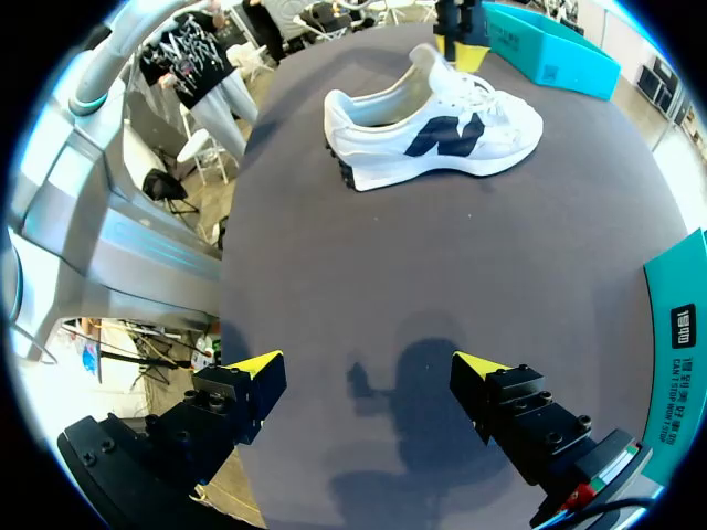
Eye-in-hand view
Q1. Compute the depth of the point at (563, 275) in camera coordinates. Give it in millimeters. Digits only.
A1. 195

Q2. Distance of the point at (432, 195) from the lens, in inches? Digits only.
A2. 10.2

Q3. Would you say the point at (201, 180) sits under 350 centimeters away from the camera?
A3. yep

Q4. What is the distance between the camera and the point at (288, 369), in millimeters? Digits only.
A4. 249

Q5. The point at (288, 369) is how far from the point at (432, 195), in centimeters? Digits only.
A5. 26.9

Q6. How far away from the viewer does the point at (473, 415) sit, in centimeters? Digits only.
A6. 8.2

